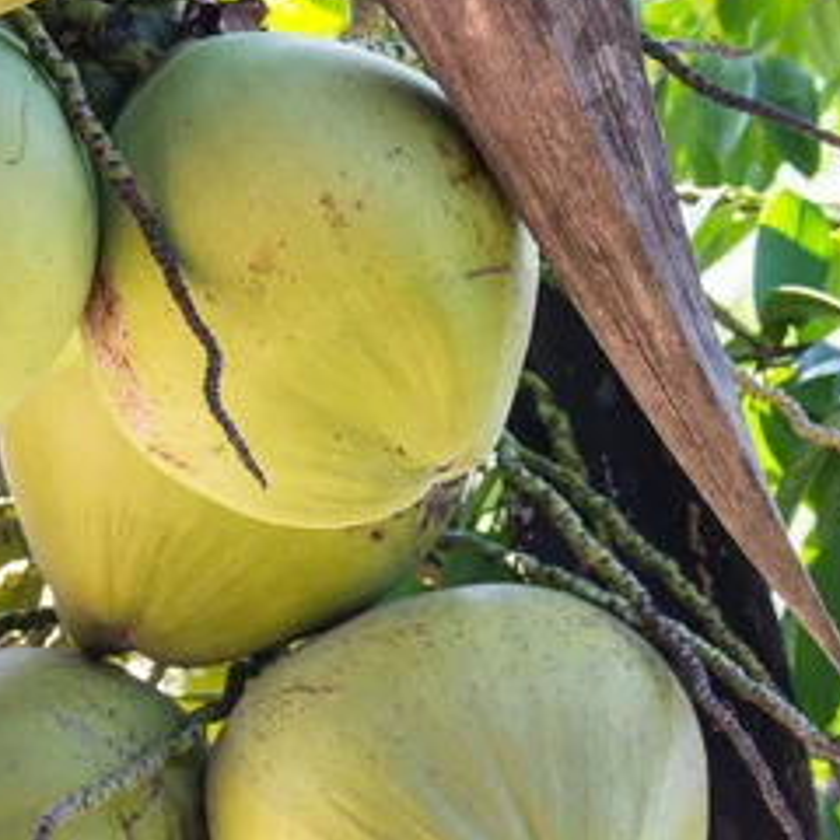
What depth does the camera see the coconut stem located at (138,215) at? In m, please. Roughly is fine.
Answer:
1.2 m
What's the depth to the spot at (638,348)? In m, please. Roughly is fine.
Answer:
1.2 m
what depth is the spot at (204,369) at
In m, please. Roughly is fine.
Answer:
1.2 m
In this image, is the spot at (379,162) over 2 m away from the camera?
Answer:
nope
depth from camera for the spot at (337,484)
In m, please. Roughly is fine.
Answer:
1.3 m
